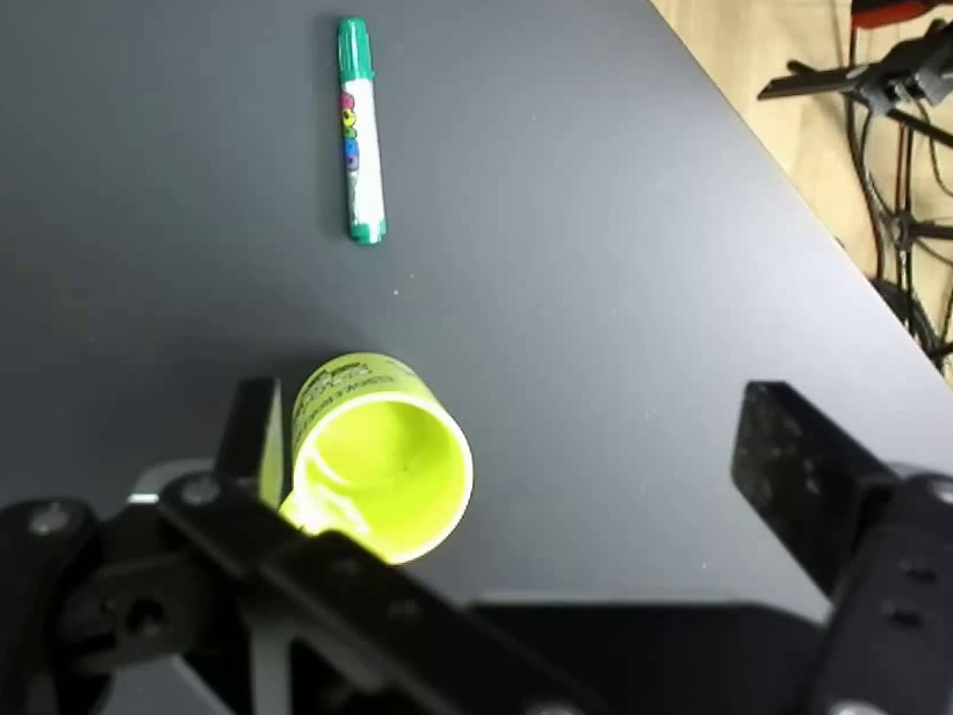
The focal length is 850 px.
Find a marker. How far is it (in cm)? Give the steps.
Position in the image: (356, 73)
Edges: (352, 17), (369, 244)
Span in pixels = √((369 - 352)² + (244 - 17)²) = 228 px
Real span ≈ 12.0 cm
Depth = focal length · real span / span in pixels = 850 · 12.0 / 228 = 44.7 cm
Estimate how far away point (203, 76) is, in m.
0.46
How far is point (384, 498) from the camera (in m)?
0.47
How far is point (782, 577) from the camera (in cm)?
54.2
